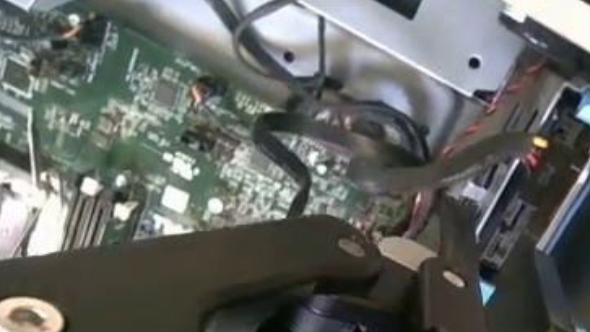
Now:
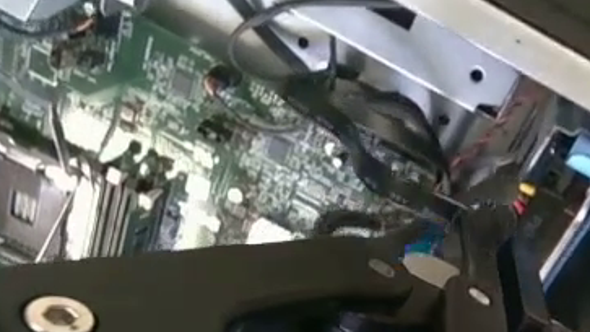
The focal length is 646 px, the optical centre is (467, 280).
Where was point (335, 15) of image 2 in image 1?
[339, 5]
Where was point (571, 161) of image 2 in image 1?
[581, 113]
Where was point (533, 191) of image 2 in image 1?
[546, 144]
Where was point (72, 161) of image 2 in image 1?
[42, 175]
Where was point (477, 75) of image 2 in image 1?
[474, 62]
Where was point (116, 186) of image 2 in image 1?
[89, 198]
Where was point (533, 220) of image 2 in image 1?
[547, 169]
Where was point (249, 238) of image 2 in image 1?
hidden
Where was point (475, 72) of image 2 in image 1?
[473, 60]
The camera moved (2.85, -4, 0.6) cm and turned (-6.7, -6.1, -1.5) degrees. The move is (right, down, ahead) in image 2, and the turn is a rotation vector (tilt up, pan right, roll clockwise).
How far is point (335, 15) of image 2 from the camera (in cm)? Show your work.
Match in image 1: (339, 5)
Lens distortion: small
Corrected for the turn = (339, 5) rotated by (6.7, 6.1, 1.5) degrees = (412, -87)
Parallax in y = -87 − 15 = -102 px
Pixels from centre = -87 − 280 = -367 px
Depth = (focal length × move down − pixels from centre × move ahead) / parallax = (646 × (-4) − (-367) × 0.6) / (-102) = (-2584 − (-220.2)) / (-102) = -2363.8 / (-102) = 23.2 cm
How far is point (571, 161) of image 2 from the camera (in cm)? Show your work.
Match in image 1: (581, 113)
Lens distortion: small
Corrected for the turn = (581, 113) rotated by (6.7, 6.1, 1.5) degrees = (665, 28)
Parallax in y = 28 − 161 = -133 px
Pixels from centre = 28 − 280 = -252 px
Depth = (focal length × move down − pixels from centre × move ahead) / parallax = (646 × (-4) − (-252) × 0.6) / (-133) = (-2584 − (-151.2)) / (-133) = -2432.8 / (-133) = 18.3 cm
